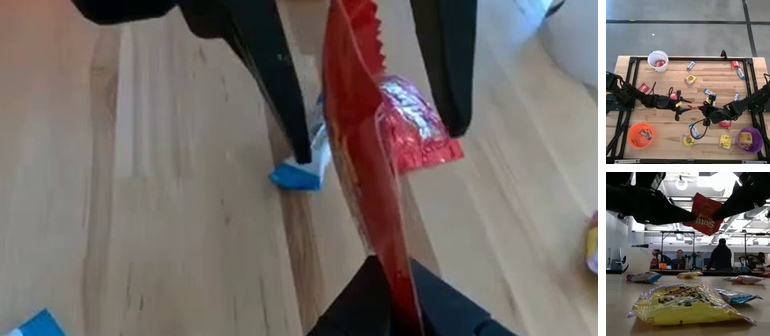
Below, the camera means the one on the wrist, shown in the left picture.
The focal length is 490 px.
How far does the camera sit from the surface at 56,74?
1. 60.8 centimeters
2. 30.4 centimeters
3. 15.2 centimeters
2
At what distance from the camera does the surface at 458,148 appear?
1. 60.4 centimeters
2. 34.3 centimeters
2
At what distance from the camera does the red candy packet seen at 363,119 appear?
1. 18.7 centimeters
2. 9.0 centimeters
2
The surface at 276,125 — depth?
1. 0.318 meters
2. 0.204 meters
1
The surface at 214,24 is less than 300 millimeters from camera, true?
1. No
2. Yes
2
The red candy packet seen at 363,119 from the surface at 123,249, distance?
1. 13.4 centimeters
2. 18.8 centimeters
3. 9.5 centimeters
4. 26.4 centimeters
2
